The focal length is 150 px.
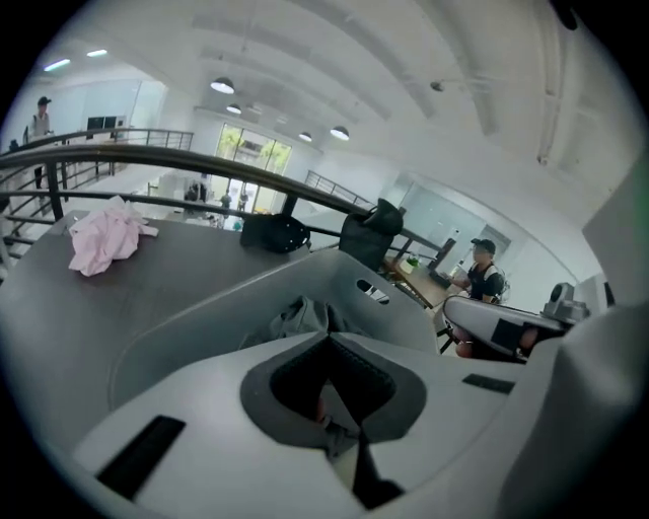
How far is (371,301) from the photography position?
1.041 ft

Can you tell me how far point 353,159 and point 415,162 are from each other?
2.277m

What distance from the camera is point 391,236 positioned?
3.122ft

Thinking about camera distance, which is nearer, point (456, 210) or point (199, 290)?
point (199, 290)

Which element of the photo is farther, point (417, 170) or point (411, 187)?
point (411, 187)

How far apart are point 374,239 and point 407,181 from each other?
4.722 meters

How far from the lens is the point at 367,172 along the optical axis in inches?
170.39

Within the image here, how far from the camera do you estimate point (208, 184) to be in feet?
17.048

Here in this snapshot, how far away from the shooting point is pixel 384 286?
0.995 ft

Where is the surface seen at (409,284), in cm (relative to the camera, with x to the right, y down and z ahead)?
(62.7, 21.1, 106.4)

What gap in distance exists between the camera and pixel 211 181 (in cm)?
522.5

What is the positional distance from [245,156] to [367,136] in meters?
4.677

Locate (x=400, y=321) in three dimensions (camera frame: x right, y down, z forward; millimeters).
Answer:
(153, 135, 284)

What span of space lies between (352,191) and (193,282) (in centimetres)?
511.8

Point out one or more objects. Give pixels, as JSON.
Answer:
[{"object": "pink garment", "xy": [102, 241]}, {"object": "basket wall", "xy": [193, 318]}, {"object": "grey garment", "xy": [294, 318]}]

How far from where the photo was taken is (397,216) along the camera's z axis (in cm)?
84.7

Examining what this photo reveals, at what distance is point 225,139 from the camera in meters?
4.445
